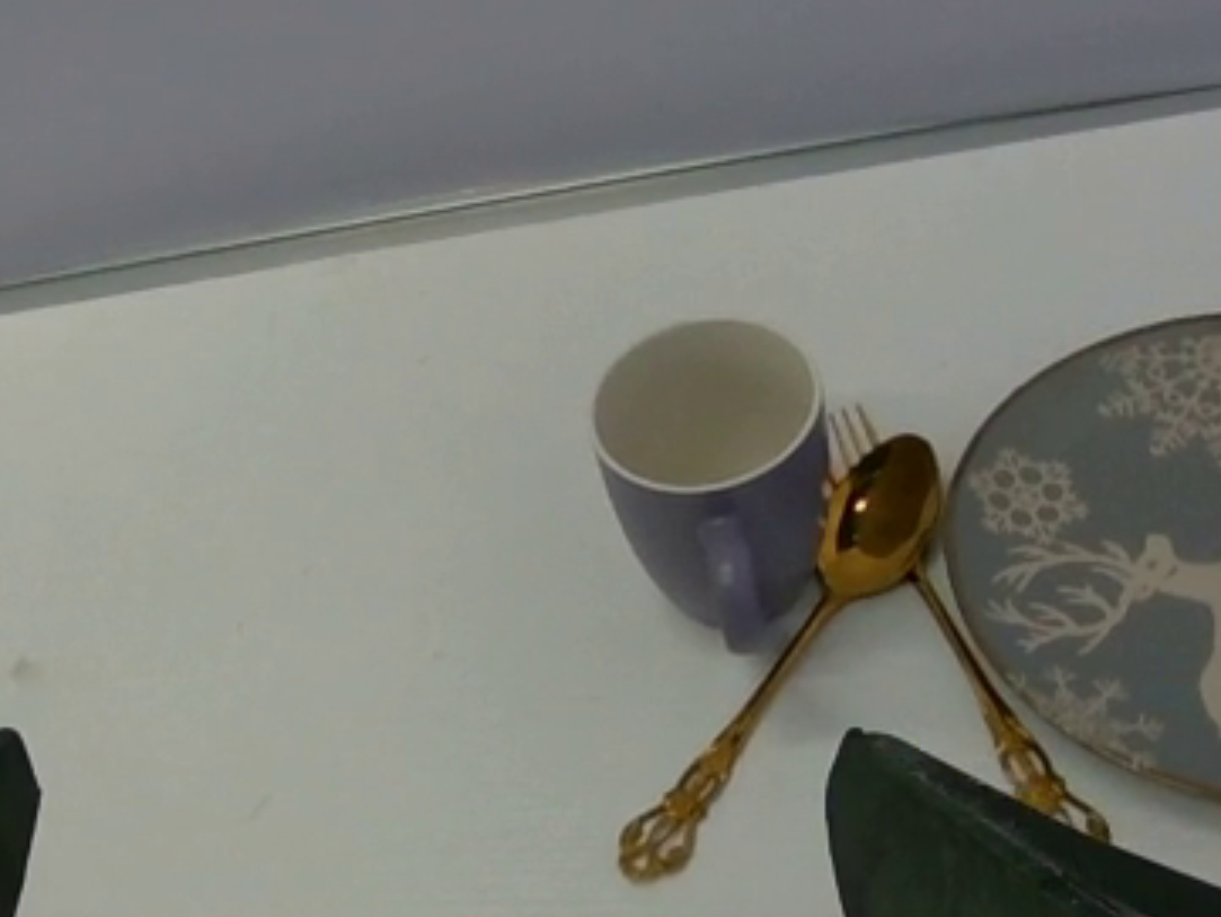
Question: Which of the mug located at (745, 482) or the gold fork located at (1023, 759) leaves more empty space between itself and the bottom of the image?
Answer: The mug

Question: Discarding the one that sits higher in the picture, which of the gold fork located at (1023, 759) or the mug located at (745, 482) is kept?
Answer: The gold fork

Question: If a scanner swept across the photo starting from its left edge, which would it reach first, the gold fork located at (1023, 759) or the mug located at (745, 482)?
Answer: The mug

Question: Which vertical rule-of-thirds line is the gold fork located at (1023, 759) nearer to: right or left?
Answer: Right

